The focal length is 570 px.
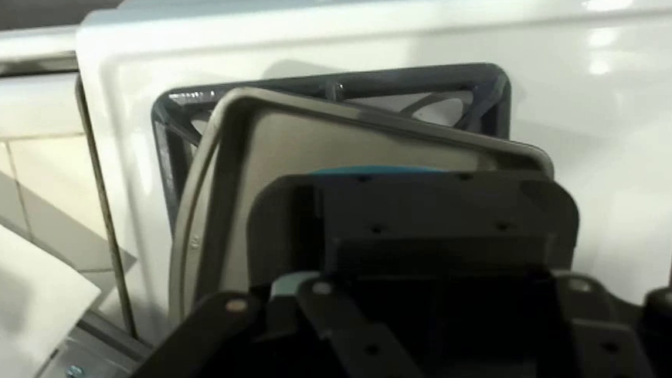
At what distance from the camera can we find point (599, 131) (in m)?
0.440

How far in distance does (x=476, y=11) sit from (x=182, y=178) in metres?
0.249

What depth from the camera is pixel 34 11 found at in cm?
129.5

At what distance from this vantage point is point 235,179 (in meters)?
0.403

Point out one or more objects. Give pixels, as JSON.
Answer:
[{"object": "spoon", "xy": [374, 170]}]

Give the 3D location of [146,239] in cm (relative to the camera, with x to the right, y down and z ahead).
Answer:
(-15.2, 4.0, 44.8)

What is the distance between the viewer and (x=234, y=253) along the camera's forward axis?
0.428 metres

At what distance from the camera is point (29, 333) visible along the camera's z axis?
413mm

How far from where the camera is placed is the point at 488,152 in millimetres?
395

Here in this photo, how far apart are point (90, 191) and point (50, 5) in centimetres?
107.3

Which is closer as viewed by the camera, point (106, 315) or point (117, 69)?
point (117, 69)

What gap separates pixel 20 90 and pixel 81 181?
7.8cm

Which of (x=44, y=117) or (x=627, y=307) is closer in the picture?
(x=627, y=307)

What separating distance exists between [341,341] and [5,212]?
1.378 ft

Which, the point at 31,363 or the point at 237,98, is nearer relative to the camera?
the point at 237,98

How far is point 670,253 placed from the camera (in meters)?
0.479

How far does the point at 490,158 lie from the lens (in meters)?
0.407

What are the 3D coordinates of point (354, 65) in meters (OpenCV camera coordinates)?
(0.013, -0.090, 0.411)
